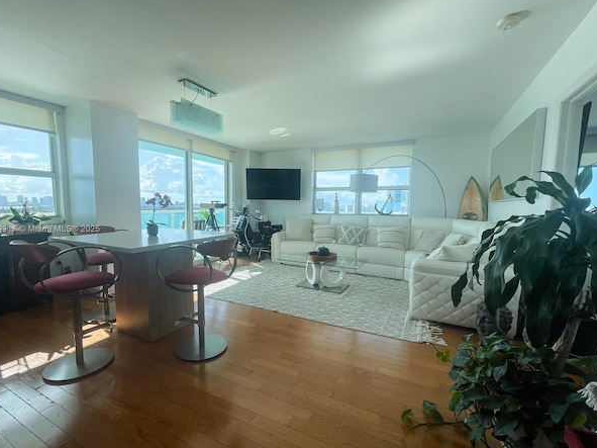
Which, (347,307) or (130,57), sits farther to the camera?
(347,307)

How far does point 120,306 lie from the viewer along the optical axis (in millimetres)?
2299

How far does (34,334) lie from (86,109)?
253cm

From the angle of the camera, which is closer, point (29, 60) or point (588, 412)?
point (588, 412)

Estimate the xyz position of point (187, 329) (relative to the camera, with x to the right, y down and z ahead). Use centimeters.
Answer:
(-106, 100, 245)

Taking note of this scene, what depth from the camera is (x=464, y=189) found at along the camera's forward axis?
15.1 ft

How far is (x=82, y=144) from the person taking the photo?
326 centimetres

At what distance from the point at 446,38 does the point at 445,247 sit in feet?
5.88

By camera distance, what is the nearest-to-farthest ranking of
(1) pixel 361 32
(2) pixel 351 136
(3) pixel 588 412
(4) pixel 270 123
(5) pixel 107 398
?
(3) pixel 588 412 → (5) pixel 107 398 → (1) pixel 361 32 → (4) pixel 270 123 → (2) pixel 351 136

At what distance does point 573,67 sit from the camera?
1893 millimetres

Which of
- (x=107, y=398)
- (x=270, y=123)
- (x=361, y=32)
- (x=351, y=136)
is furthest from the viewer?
(x=351, y=136)

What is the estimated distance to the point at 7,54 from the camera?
2.11m

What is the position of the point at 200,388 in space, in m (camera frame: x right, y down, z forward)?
(-0.63, 1.05, 1.64)

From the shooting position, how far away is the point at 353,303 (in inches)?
121

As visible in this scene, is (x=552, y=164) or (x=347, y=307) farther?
(x=347, y=307)

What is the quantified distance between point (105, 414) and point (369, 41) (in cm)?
292

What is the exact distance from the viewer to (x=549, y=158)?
2.17 meters

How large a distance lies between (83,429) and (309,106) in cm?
345

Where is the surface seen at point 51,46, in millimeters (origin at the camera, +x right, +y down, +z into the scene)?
(-1892, -1355, 2005)

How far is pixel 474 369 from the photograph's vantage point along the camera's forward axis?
1215mm

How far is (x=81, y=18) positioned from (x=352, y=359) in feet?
9.89

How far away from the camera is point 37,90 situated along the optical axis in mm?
2818

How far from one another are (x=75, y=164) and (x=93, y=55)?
1807 millimetres
